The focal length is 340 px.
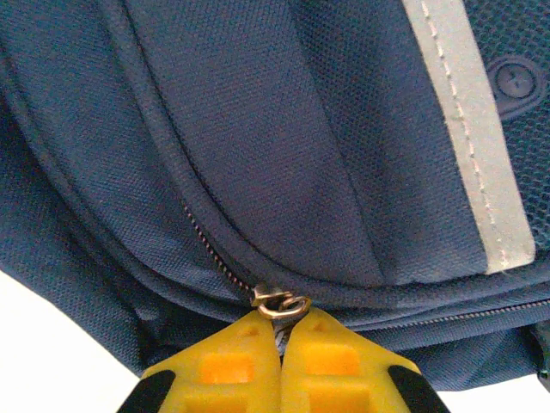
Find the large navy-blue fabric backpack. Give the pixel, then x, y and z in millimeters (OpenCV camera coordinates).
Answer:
(284, 129), at (2, -15, 70)

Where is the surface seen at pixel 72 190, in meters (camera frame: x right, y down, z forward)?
(-0.050, -0.003, 0.083)

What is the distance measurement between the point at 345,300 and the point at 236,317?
3.2 centimetres

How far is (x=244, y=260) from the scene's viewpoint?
0.259ft

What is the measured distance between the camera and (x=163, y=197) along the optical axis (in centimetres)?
8.1

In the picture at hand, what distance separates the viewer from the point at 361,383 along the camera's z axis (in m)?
0.059

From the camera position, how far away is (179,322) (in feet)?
0.334

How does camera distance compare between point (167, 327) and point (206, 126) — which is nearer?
point (206, 126)

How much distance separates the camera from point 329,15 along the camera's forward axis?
0.063 metres

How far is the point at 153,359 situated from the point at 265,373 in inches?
2.11

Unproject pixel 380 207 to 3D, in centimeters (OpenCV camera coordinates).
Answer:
(2.2, 0.1, 7.3)

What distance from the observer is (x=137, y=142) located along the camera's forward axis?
0.076 m

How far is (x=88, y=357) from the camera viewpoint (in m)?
0.130

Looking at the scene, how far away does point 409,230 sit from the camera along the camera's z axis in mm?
71

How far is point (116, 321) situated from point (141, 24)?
2.96 inches

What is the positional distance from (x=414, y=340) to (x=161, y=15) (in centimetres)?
10.2

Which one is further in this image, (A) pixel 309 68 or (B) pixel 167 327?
(B) pixel 167 327

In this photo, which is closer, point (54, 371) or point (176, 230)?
point (176, 230)
